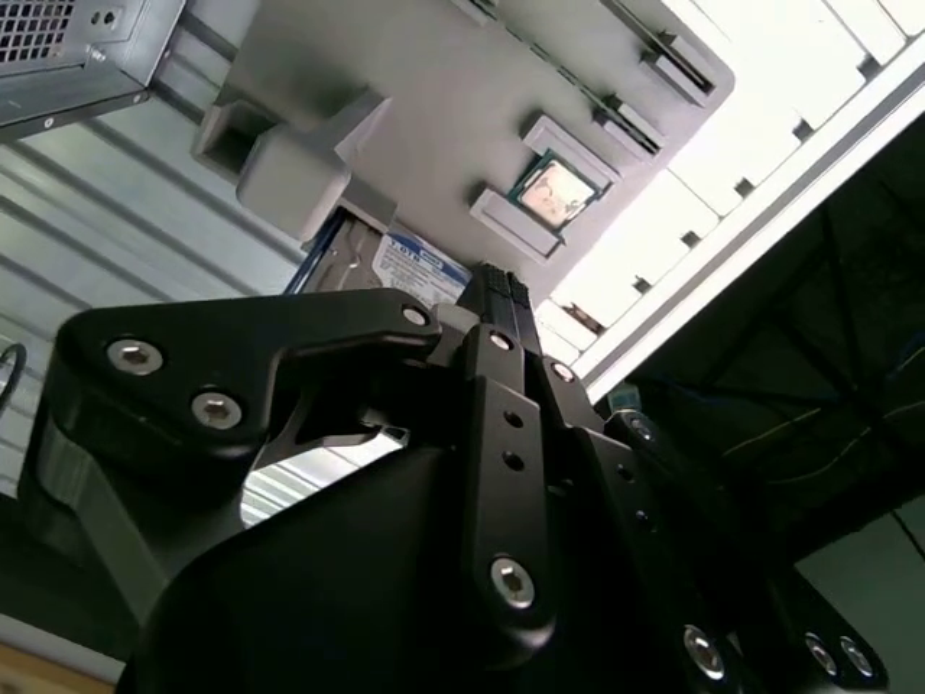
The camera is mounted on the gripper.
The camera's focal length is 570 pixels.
width of the processor chip in scene: 1.3 inches.
the processor chip camera distance: 12.4 inches.
the grey plastic holder plate located at <467, 86> observed depth: 11.7 inches.
